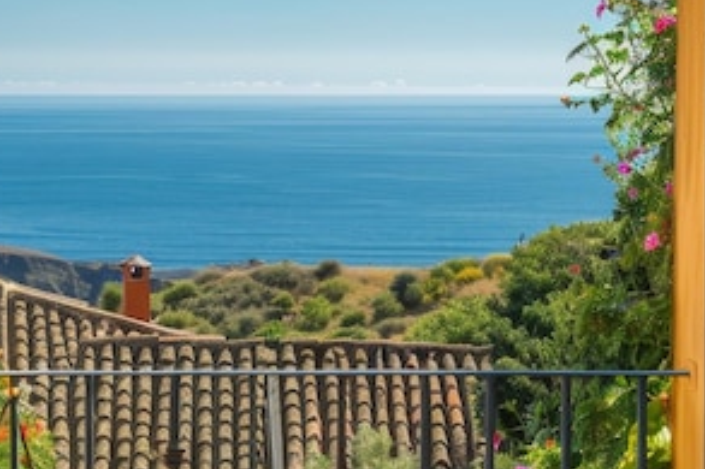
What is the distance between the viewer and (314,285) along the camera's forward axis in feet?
132

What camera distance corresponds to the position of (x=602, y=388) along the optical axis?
5.92 m

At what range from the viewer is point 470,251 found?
48284 millimetres

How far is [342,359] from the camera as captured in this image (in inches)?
802

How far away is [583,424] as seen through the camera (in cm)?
585

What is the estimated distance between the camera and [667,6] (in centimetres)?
609

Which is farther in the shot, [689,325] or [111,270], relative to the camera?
[111,270]

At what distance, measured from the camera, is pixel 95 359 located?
60.5 ft

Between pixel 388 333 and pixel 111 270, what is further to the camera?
pixel 111 270

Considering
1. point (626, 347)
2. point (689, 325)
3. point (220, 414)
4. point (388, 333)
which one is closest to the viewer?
point (689, 325)

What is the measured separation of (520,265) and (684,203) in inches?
451

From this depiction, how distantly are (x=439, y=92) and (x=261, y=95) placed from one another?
14.7 ft

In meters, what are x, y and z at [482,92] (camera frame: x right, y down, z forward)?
(3.14, -3.44, 48.09)

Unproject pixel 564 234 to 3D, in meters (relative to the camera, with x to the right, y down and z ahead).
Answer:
(1.53, 0.00, 14.42)

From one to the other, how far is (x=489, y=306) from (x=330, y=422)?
11.4ft

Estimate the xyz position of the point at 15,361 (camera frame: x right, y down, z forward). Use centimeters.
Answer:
(-364, 138, 2114)

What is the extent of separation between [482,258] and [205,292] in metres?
6.40

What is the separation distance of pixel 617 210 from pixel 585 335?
0.50 meters

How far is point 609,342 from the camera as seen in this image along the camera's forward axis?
5.82 m

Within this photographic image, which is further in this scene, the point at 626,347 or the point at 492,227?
the point at 492,227

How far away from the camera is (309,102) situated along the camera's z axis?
173 feet

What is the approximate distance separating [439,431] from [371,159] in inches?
1358

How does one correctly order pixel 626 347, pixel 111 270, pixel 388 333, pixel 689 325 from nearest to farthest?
1. pixel 689 325
2. pixel 626 347
3. pixel 388 333
4. pixel 111 270
